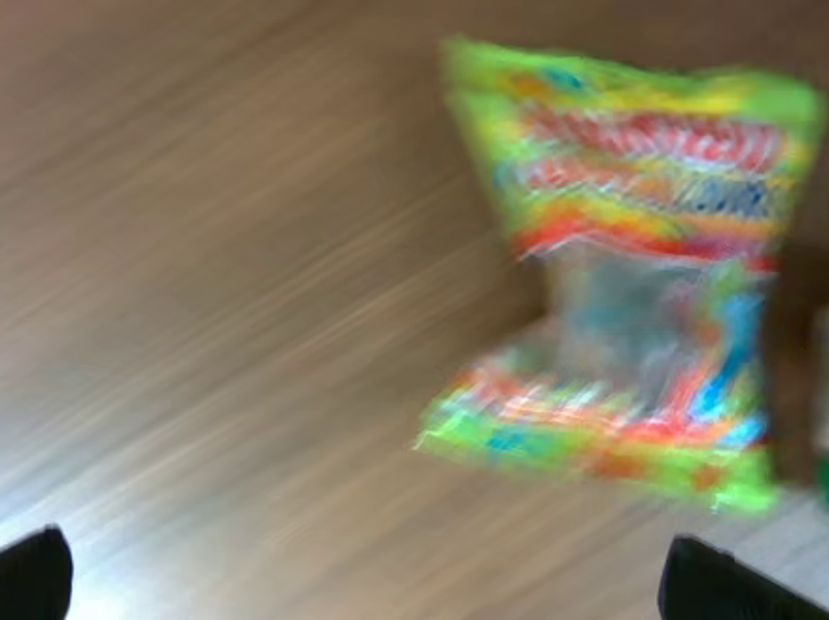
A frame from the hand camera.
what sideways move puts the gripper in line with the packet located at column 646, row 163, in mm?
right: 112 millimeters

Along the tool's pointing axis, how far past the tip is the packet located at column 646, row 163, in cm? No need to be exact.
18 centimeters

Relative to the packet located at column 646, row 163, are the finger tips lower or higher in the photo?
lower

